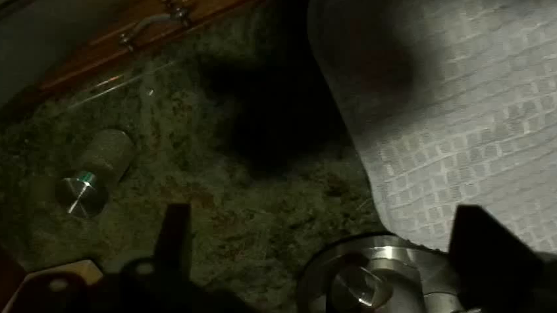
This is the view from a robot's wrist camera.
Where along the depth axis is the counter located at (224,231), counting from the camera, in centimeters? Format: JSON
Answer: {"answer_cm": 52}
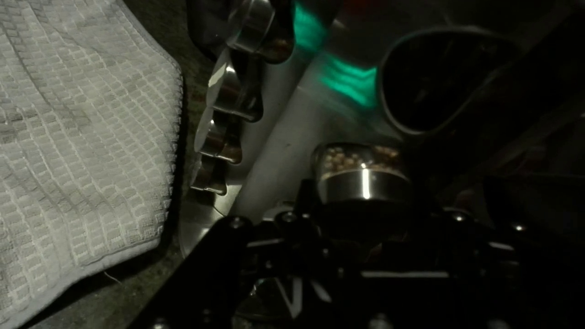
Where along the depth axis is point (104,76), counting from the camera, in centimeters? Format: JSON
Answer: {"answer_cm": 41}
